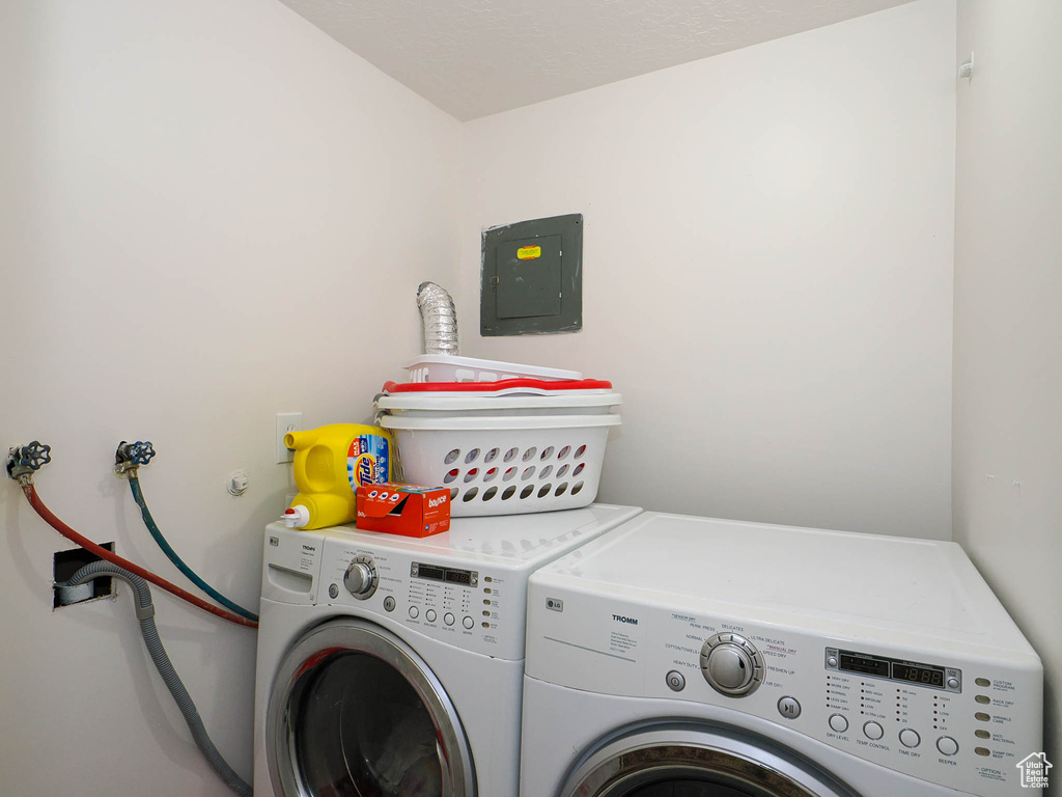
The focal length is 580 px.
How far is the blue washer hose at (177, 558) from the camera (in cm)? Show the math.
Endpoints: (128, 476), (253, 621)
Physical size ≈ 40.3 cm
Size in pixels = √((253 - 128)² + (621 - 476)²) = 191 px
Distance = focal length × physical size / size in pixels = 580 × 40.3 / 191 = 122.4 cm
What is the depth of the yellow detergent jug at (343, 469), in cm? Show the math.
Endpoints: (283, 442), (391, 442)
Physical size ≈ 23.7 cm
Size in pixels = 391 - 283 = 108 px
Distance = focal length × physical size / size in pixels = 580 × 23.7 / 108 = 127.3 cm
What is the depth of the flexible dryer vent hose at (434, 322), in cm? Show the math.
Endpoints: (432, 281), (443, 354)
Physical size ≈ 23.4 cm
Size in pixels = √((443 - 432)² + (354 - 281)²) = 74 px
Distance = focal length × physical size / size in pixels = 580 × 23.4 / 74 = 183.4 cm
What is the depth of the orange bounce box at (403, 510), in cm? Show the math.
Endpoints: (356, 506), (450, 514)
Physical size ≈ 19.7 cm
Size in pixels = √((450 - 356)² + (514 - 506)²) = 94 px
Distance = focal length × physical size / size in pixels = 580 × 19.7 / 94 = 121.6 cm
